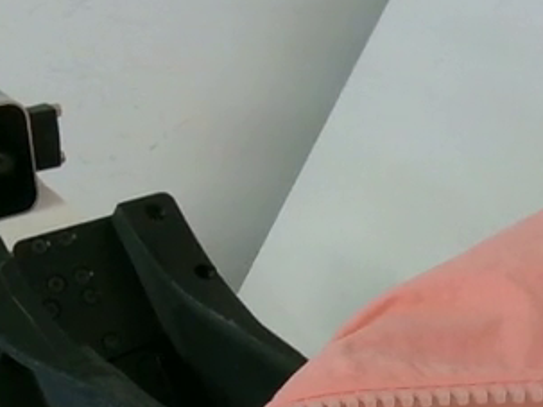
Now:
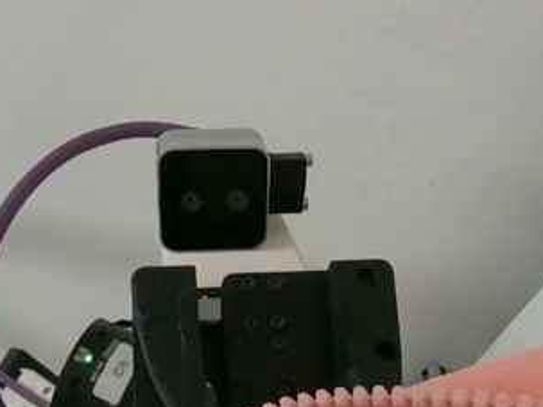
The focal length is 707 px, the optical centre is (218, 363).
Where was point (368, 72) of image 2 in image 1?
[68, 46]
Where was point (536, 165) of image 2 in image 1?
[241, 118]
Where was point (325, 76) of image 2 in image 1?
[25, 54]
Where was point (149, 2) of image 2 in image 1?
out of view
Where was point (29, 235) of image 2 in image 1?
out of view
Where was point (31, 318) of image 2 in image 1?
out of view
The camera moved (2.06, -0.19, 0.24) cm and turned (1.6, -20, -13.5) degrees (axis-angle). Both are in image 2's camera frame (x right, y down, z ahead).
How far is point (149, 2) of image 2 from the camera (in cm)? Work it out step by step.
In image 1: out of view, so can't triangulate
Depth ≈ 67.8 cm
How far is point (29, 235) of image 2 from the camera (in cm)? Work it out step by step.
In image 1: out of view, so can't triangulate
Depth ≈ 82.3 cm
